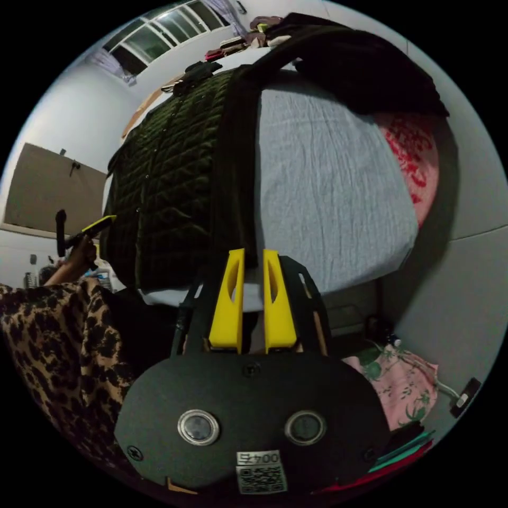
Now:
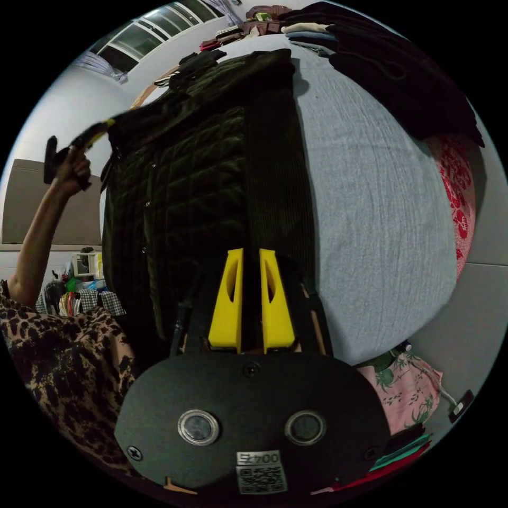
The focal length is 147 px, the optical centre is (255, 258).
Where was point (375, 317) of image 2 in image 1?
[318, 243]
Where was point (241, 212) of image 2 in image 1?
[208, 171]
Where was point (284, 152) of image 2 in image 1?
[241, 132]
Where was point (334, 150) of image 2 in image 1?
[279, 128]
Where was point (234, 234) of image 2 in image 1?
[201, 184]
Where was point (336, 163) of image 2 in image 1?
[278, 135]
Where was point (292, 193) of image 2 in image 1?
[242, 154]
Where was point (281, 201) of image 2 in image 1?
[235, 160]
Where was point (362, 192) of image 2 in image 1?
[296, 150]
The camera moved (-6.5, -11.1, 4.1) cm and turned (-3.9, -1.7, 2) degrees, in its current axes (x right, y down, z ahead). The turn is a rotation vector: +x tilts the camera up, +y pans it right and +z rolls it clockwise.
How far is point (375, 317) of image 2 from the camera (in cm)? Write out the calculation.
Same point in image 1: (318, 243)
Lens distortion: too large to triangulate
Depth ≈ 14.1 cm
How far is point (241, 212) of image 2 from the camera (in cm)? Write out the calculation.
Same point in image 1: (208, 171)
Lens distortion: too large to triangulate
Depth ≈ 18.1 cm
